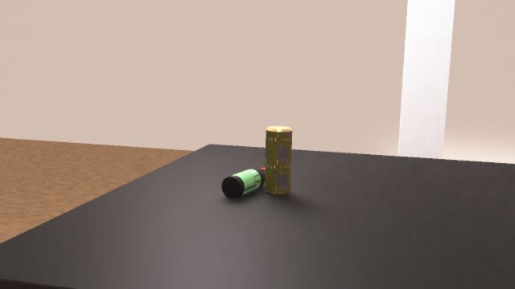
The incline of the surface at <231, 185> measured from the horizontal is 90°.
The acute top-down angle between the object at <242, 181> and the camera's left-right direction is 62°.
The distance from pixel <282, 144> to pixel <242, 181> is 0.108 metres.
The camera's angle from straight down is 81°.
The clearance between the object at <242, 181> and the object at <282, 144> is 0.006 metres.
